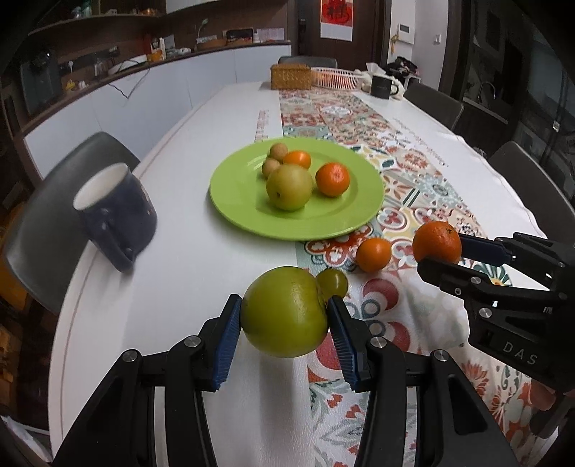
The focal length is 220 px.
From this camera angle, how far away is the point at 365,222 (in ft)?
0.693

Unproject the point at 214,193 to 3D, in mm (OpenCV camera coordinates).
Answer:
(-82, -60, 245)

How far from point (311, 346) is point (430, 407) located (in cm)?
6.3

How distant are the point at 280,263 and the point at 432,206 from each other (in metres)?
0.233

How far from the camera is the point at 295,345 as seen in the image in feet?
0.303

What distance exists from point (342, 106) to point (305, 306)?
0.656 meters

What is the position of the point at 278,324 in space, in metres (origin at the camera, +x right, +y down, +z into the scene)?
(-0.003, 0.035, 0.092)

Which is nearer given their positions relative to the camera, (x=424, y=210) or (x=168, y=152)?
(x=424, y=210)

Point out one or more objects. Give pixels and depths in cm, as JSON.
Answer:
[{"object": "small mandarin", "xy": [373, 254], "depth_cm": 18.1}, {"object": "green apple", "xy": [286, 311], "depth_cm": 9.3}, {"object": "green plate", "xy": [338, 219], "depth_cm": 22.0}]

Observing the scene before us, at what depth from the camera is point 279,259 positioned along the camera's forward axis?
21.1 cm

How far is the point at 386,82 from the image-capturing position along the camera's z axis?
2.107 feet

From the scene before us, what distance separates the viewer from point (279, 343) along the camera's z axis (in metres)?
0.092

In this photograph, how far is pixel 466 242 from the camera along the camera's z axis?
130 millimetres

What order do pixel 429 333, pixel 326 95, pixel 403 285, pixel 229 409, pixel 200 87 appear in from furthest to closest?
pixel 200 87 > pixel 326 95 > pixel 403 285 > pixel 429 333 > pixel 229 409

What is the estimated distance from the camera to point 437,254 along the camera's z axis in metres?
0.127

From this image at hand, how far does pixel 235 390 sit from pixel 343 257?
15.3 centimetres

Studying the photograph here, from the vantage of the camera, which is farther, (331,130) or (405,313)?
(331,130)

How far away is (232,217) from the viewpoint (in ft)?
0.717
